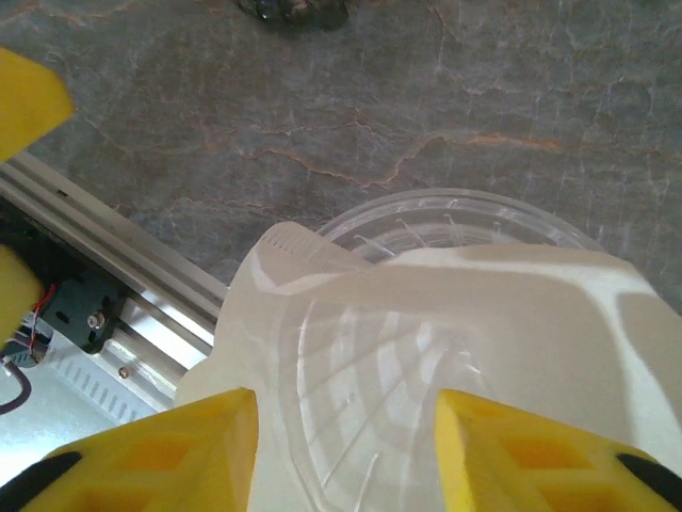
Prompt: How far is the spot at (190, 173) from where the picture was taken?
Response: Maybe 12.7 inches.

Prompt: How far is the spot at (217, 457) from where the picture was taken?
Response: Maybe 2.6 inches.

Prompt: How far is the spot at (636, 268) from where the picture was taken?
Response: Maybe 9.4 inches.

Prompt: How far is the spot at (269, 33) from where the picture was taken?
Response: Maybe 11.6 inches.

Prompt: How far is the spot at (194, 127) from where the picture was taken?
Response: Maybe 12.5 inches.

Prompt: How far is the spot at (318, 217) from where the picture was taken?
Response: Maybe 11.5 inches.

